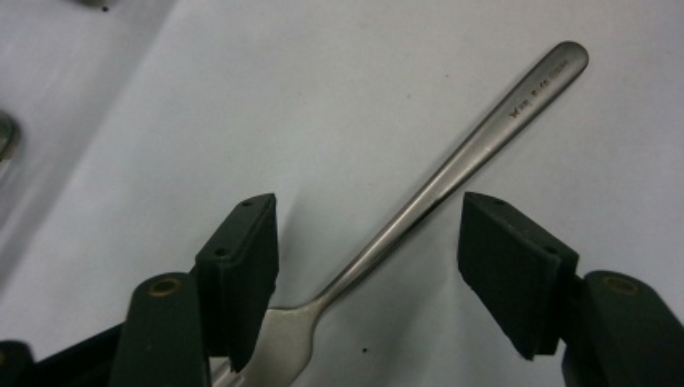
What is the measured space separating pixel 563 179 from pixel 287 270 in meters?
0.096

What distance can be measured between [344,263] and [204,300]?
5.5 centimetres

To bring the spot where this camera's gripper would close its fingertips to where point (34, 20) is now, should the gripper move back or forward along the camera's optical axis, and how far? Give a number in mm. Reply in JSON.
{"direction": "forward", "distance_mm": 18}

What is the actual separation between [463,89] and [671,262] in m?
0.086

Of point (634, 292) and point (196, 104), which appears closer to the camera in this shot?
point (634, 292)

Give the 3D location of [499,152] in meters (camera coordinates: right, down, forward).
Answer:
(0.053, -0.014, 0.118)

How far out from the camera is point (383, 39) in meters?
0.126

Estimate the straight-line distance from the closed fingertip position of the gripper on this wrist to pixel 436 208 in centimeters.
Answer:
2.2

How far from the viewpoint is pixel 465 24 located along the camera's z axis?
0.126 m

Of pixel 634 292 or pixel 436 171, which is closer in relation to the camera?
pixel 634 292

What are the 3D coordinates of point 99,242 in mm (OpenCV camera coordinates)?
(-81, 16, 117)

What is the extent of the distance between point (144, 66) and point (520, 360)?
0.161m

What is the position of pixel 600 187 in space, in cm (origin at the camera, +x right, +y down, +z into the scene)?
(8.6, -0.2, 11.5)

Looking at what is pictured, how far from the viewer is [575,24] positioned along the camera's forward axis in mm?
125

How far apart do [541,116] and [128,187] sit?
144 millimetres

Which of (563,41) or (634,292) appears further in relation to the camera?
(563,41)

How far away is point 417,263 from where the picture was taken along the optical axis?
0.113m

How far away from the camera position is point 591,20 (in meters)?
0.125

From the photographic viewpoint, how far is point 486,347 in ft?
0.353

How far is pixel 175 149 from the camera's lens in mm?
121

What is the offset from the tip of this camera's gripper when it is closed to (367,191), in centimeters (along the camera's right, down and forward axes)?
(-0.1, -0.8, 0.4)

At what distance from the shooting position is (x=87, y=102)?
125 millimetres

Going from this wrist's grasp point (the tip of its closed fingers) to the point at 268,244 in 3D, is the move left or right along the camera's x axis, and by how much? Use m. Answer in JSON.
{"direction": "left", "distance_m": 0.028}

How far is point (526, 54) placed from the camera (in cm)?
12.4

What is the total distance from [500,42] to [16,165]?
0.579ft
